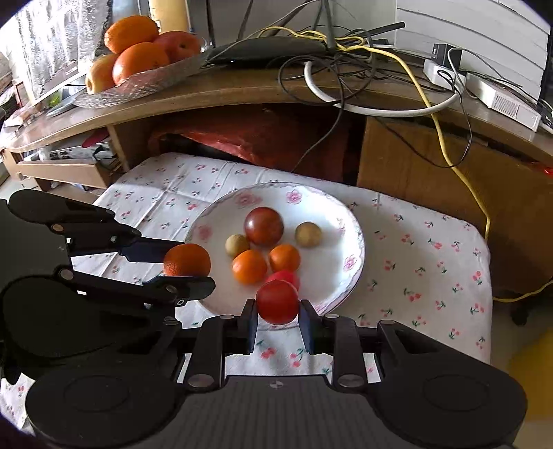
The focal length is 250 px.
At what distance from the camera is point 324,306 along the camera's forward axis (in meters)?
0.21

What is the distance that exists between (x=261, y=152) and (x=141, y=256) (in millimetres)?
262

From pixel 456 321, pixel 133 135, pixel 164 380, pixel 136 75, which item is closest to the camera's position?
pixel 164 380

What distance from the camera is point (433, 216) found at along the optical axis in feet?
0.92

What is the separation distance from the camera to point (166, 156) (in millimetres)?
426

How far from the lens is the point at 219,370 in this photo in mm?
62

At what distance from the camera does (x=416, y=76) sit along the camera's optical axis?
1.052 ft

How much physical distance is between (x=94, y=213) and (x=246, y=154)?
0.26 metres

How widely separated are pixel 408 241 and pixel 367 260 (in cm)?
5.9

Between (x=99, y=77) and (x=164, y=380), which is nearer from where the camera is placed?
(x=164, y=380)

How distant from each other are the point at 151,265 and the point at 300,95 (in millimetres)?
258

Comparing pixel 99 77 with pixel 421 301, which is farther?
pixel 99 77

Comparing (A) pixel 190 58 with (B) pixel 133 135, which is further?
(B) pixel 133 135

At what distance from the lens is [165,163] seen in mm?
411

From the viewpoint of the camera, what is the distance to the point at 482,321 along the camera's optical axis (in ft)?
0.64

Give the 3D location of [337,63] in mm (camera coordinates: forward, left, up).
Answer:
(269, -79, 236)

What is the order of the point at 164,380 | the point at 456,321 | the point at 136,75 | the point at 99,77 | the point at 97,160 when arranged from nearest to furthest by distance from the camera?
the point at 164,380 < the point at 456,321 < the point at 136,75 < the point at 99,77 < the point at 97,160

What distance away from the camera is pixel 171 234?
30.8 cm

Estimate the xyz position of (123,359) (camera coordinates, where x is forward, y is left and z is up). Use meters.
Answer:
(0.056, 0.042, -0.031)

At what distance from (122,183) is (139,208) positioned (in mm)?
91

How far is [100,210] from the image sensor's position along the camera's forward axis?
148 mm

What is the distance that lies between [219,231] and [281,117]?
232 millimetres

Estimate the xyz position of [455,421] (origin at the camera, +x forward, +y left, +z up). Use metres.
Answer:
(0.033, -0.036, -0.036)
